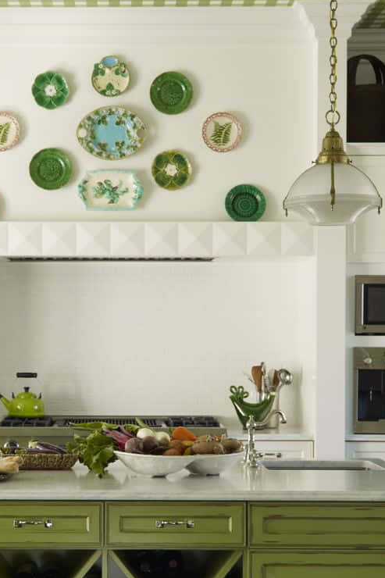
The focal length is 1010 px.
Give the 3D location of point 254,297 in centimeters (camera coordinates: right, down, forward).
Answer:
(37, 5, 598)

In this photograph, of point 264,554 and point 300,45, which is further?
point 300,45

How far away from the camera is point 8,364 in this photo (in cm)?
590

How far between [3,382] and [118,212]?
4.16ft

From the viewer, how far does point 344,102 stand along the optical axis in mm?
5382

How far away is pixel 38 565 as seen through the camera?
12.0 feet

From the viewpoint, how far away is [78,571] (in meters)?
3.42

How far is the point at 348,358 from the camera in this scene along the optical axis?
544 centimetres

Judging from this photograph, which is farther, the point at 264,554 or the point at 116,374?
the point at 116,374

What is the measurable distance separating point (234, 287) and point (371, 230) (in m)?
0.94

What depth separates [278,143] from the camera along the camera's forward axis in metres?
5.53

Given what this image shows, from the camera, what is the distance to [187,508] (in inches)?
135

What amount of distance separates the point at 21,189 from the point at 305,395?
6.36 ft

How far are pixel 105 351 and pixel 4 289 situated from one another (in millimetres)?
700

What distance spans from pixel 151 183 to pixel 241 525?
2511 mm

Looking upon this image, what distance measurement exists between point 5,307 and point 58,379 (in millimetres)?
534

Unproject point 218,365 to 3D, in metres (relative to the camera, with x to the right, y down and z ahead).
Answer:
(0.15, 0.45, 5.96)

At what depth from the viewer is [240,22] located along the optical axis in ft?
18.0

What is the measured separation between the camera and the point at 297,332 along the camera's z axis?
5.96 meters

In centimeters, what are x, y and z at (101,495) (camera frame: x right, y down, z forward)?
(-30, 69, 337)
